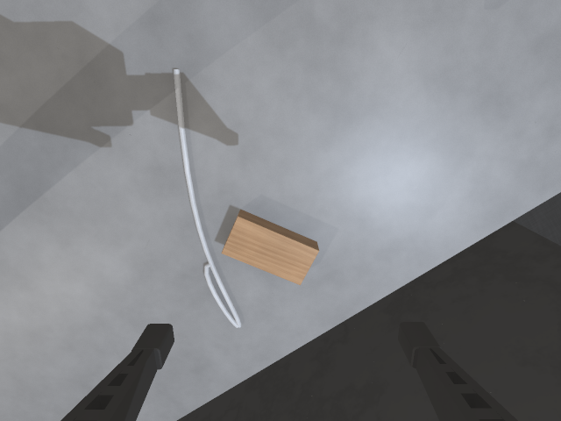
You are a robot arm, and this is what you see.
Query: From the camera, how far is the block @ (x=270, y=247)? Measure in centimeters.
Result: About 31.9 centimeters
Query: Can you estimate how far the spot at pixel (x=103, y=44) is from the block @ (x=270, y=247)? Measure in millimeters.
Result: About 235 millimeters
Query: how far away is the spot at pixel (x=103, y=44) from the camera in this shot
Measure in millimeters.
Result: About 280 millimeters
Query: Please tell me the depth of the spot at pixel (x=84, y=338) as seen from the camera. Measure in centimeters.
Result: About 38.1 centimeters
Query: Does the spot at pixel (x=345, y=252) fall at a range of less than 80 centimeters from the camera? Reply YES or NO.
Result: YES
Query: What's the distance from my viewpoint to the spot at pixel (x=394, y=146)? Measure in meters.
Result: About 0.308 meters
